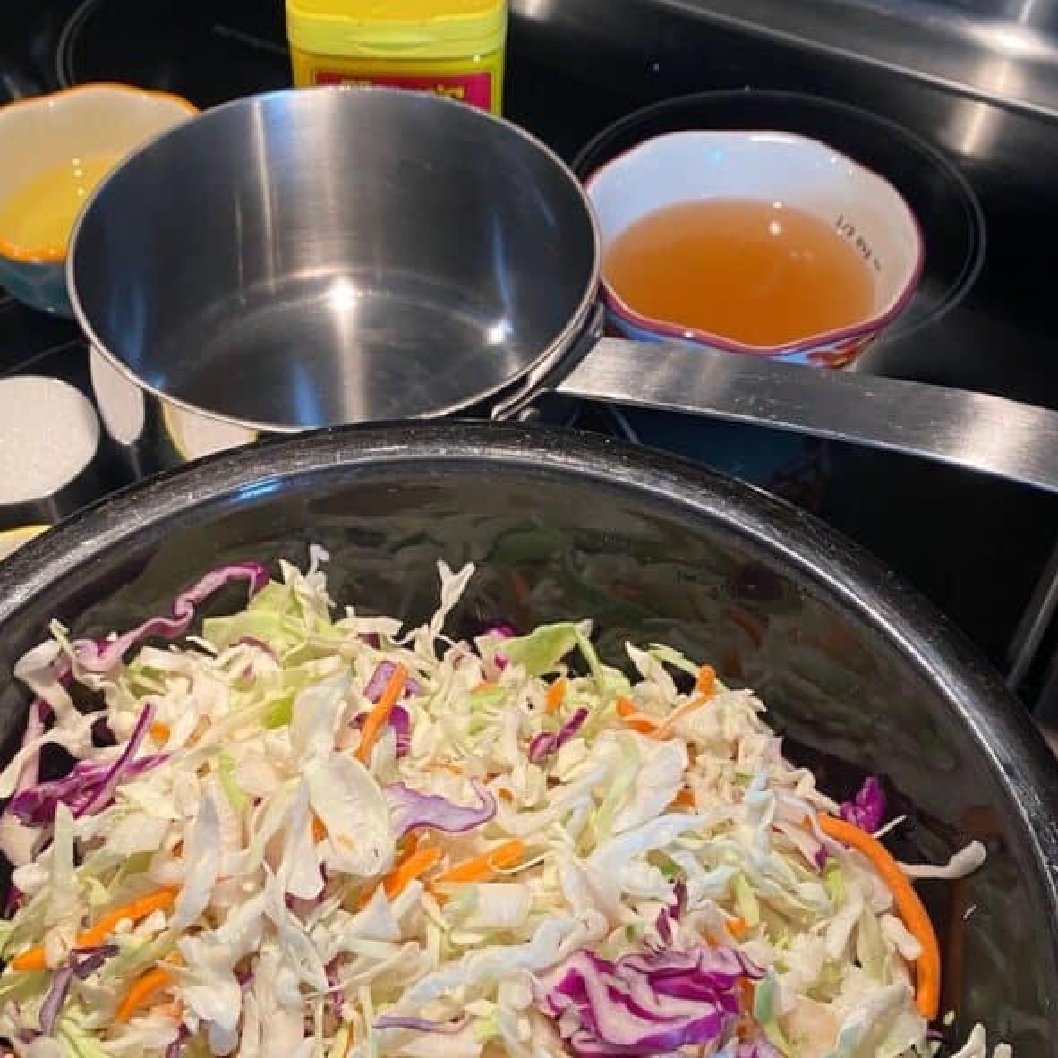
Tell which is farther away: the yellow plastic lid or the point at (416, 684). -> The yellow plastic lid
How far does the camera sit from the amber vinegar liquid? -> 0.693 m
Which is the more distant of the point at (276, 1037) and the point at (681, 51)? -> The point at (681, 51)
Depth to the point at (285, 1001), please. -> 0.452 m
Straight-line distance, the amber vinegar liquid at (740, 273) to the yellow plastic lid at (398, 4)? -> 0.140 m
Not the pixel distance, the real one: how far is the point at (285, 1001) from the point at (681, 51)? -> 0.470 m
